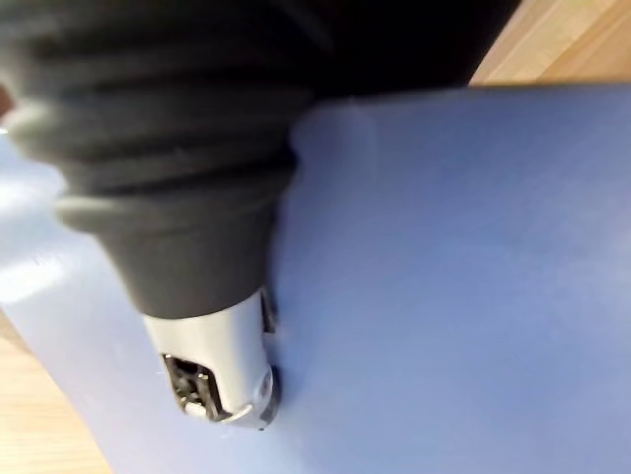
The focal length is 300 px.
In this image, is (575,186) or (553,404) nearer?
(575,186)

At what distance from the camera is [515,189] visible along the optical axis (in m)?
0.054

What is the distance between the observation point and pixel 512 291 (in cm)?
6.8

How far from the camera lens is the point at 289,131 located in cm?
6.8

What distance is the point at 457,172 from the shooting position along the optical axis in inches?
2.28

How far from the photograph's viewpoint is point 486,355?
75 mm

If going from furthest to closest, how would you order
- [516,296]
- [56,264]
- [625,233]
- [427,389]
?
[56,264]
[427,389]
[516,296]
[625,233]

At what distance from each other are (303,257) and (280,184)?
0.031m

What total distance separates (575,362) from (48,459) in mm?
454

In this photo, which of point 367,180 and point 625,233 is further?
point 367,180

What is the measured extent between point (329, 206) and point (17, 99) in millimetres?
68

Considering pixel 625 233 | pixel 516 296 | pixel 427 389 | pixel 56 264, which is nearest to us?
pixel 625 233

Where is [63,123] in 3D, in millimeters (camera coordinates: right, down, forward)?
(-41, -21, 49)

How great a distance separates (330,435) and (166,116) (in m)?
0.146

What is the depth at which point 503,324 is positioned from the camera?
7.1cm

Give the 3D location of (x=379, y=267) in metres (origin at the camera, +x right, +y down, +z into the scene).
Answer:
(0.022, 0.006, 0.092)

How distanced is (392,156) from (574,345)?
0.188 ft

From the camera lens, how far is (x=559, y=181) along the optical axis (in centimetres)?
5.0

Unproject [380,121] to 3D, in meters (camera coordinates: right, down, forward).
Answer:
(0.015, -0.027, 0.062)

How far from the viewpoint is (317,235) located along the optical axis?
8.8cm

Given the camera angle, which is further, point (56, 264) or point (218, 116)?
point (56, 264)

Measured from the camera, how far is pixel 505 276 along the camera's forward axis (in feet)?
0.223

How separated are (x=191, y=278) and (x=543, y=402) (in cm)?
8.9
